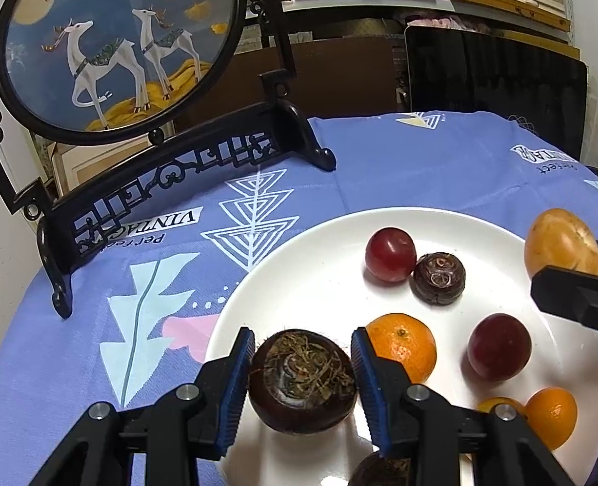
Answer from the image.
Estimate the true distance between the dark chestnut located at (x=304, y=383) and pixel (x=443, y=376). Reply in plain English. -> The dark chestnut located at (x=304, y=383) and pixel (x=443, y=376) are 11 cm apart.
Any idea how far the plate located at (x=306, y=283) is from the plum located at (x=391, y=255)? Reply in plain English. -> The direct distance between the plate located at (x=306, y=283) and the plum located at (x=391, y=255) works out to 6 cm.
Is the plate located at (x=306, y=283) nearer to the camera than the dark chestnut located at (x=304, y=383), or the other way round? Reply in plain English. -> Between the dark chestnut located at (x=304, y=383) and the plate located at (x=306, y=283), the one that comes first in depth is the dark chestnut.
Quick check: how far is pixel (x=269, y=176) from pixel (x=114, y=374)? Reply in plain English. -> Between pixel (x=269, y=176) and pixel (x=114, y=374), the distance is 30 cm.
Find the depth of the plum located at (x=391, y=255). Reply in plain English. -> In camera coordinates, the plum located at (x=391, y=255) has a depth of 20 cm.
